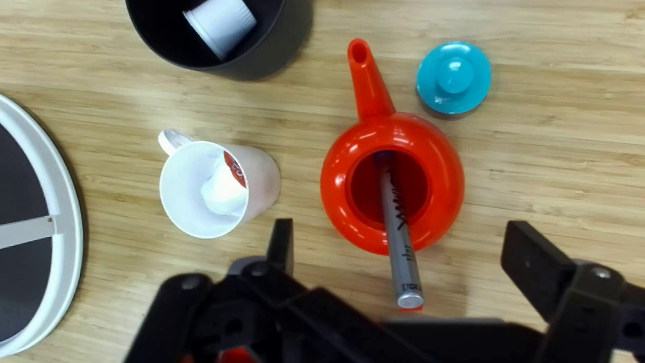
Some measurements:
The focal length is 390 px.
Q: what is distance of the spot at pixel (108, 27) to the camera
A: about 38.9 cm
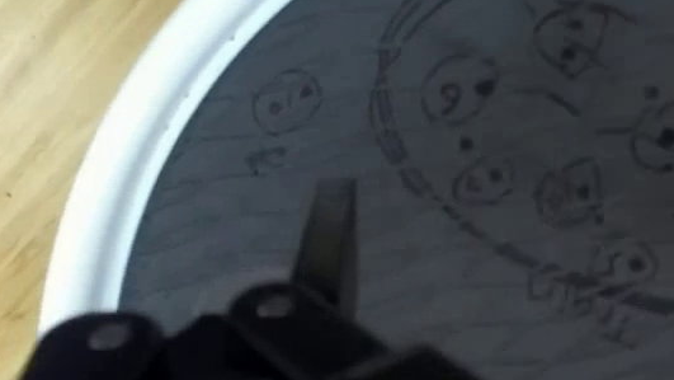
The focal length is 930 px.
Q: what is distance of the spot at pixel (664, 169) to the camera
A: about 19.7 cm
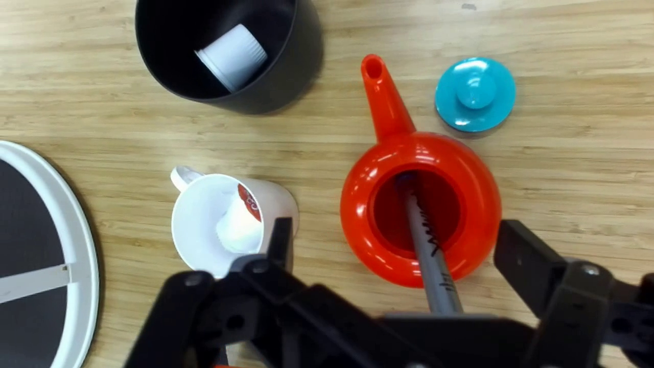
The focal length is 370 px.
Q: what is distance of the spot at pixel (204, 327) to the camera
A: about 9.8 cm
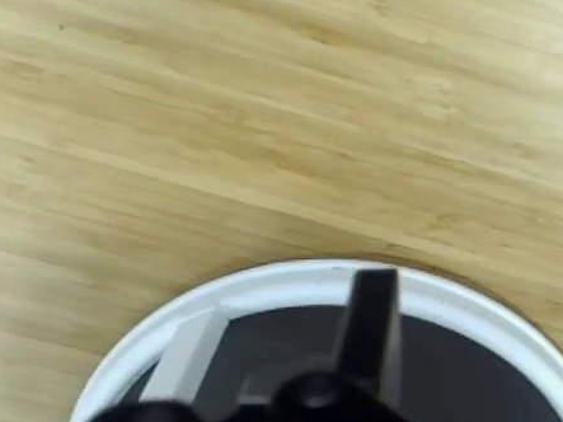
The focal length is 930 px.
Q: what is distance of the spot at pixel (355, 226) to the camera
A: about 47.9 cm
